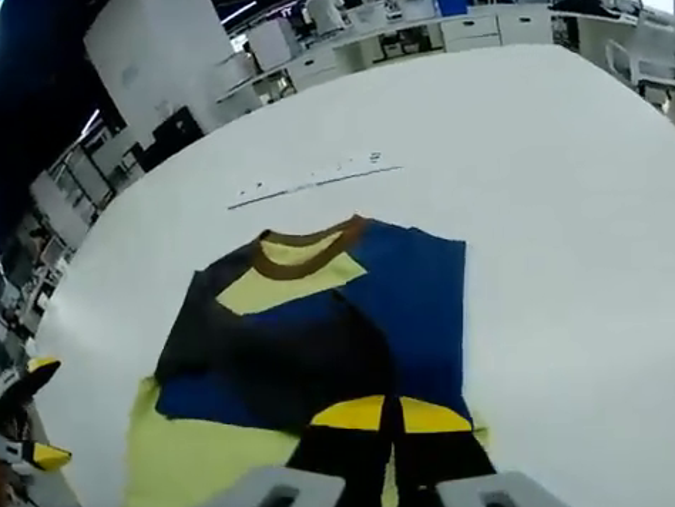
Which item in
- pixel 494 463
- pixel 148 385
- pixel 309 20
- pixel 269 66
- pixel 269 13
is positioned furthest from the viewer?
pixel 269 13

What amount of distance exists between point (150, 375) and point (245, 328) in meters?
0.17

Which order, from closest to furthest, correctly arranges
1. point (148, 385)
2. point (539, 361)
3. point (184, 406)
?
point (539, 361), point (184, 406), point (148, 385)

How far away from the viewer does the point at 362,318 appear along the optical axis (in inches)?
8.75

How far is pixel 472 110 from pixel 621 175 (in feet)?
0.82

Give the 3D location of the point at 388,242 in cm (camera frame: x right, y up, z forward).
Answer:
(4.6, 1.0, 26.8)

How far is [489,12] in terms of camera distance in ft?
4.44

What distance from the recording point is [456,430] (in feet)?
0.25

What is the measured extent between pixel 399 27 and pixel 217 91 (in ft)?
5.66

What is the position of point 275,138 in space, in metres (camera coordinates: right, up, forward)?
(-0.145, 0.254, 0.627)

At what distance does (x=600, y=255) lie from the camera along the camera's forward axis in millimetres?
166

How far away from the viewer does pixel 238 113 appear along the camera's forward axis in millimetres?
2624

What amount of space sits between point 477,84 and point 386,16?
178.5cm

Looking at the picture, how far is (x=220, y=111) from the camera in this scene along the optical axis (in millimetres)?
2452

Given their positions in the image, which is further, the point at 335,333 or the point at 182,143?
the point at 182,143

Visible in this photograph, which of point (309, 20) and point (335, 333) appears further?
point (309, 20)

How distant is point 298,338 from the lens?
0.762ft

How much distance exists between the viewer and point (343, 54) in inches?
77.08

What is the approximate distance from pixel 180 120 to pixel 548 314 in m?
2.82

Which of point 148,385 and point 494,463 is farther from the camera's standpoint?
point 148,385

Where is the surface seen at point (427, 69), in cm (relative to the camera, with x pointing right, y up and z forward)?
(20.4, 45.8, 61.2)

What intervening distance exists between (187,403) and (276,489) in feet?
0.81

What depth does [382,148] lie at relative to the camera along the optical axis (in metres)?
0.40
